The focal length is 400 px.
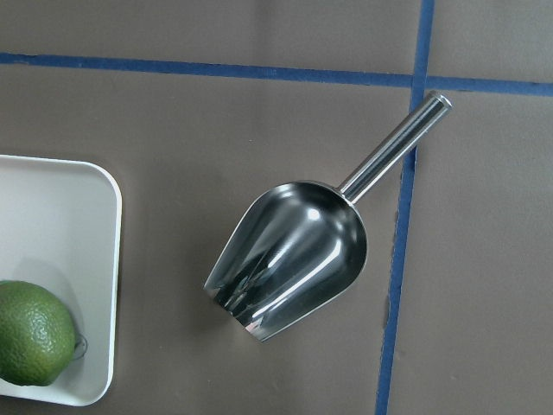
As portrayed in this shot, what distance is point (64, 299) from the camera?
0.365 meters

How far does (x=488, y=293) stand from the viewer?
331 millimetres

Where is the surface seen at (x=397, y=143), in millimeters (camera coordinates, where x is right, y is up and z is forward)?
(83, 43, 278)

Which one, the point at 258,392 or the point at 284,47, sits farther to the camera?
the point at 258,392

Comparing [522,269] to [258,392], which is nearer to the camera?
[522,269]

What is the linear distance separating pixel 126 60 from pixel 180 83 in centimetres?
5.1

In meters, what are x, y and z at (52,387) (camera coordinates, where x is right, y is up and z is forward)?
(-0.210, -0.170, 0.372)

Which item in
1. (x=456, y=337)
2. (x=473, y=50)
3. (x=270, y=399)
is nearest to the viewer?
(x=473, y=50)

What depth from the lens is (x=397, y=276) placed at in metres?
0.337

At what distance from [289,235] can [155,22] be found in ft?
0.699

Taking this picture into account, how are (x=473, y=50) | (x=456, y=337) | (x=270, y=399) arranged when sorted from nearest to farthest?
(x=473, y=50)
(x=456, y=337)
(x=270, y=399)

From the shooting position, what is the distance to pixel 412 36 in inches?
12.52

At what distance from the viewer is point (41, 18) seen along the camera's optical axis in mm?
347

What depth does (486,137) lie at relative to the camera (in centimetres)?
32.0

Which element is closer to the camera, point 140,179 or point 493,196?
point 493,196

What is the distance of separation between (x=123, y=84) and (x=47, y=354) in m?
0.233

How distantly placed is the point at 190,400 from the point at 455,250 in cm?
27.0

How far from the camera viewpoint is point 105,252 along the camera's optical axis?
0.356 metres

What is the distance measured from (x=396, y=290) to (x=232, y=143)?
18.6 cm

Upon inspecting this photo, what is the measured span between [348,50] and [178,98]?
0.147 meters

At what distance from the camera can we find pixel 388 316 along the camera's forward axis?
34.1cm

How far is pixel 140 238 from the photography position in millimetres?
356

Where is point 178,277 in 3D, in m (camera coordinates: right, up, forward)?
(-0.088, -0.064, 0.356)
